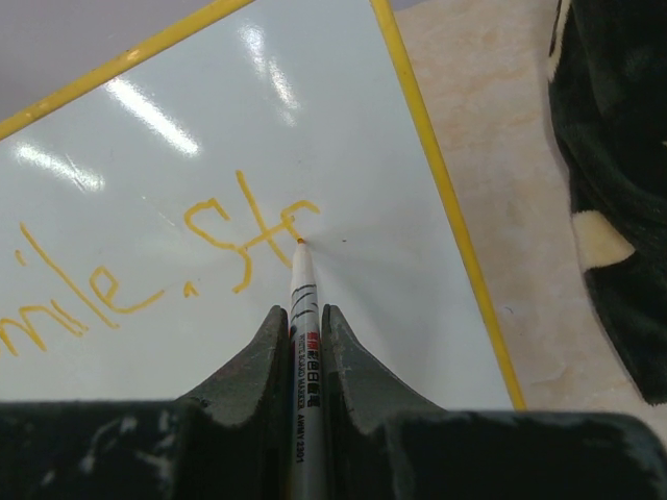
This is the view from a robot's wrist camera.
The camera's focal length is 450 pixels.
Could you figure out which of the spot at (x=120, y=126) and the spot at (x=642, y=340) is farther away?
Answer:
spot at (x=642, y=340)
Find the depth of the spot at (x=510, y=132). Use mm. Leave out the unit.
Answer:
379
The spot at (x=514, y=293) vs the spot at (x=527, y=120): is the first one nearer the camera? Reply YES or NO.
Answer:
YES.
what depth is the spot at (x=82, y=180) at
Use mm. Leave out the unit.
Answer:
197
Say how far the spot at (x=120, y=126) is from the spot at (x=82, y=180). Use mm. Leave out the unit.
Answer:
33
